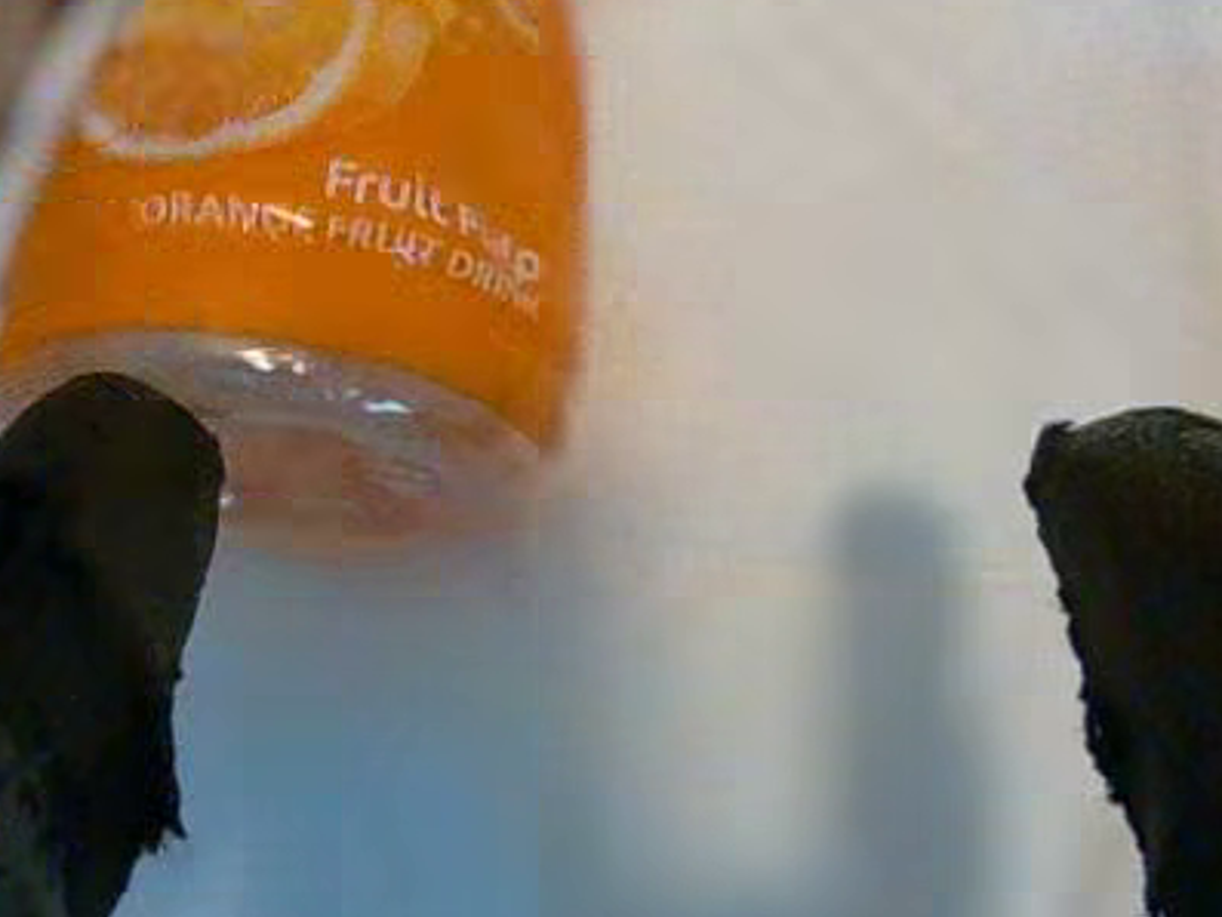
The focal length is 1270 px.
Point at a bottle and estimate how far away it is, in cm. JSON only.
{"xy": [309, 220], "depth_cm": 12.0}
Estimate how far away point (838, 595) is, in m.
0.158
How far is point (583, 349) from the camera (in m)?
0.165
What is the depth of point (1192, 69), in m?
0.189
